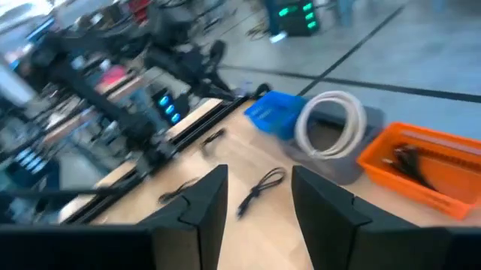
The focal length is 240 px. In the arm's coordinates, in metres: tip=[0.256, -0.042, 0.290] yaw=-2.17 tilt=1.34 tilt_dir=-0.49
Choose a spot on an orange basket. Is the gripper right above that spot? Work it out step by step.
Orange basket: at (449, 152)
Spot straight below the gripper: below the picture
Offset right in the picture ≈ 0.216 m
Offset up in the picture ≈ 0.215 m
Picture right, in the arm's axes = (cos(yaw), sin(yaw)) = (cos(-2.17), sin(-2.17)) = (-0.564, -0.826)
Picture up, in the arm's axes = (-sin(yaw), cos(yaw)) = (0.826, -0.564)
Move = offset right * picture right + offset up * picture up = 0.216 * (-0.564, -0.826) + 0.215 * (0.826, -0.564) = (0.056, -0.300) m
New position = tip + move = (0.256, -0.042) + (0.056, -0.300) = (0.312, -0.342) m
Distance to move = sqrt(0.056^2 + (-0.300)^2) = 0.305 m
Lined up (within 0.02 m)? 0.305 >= 0.02, so no
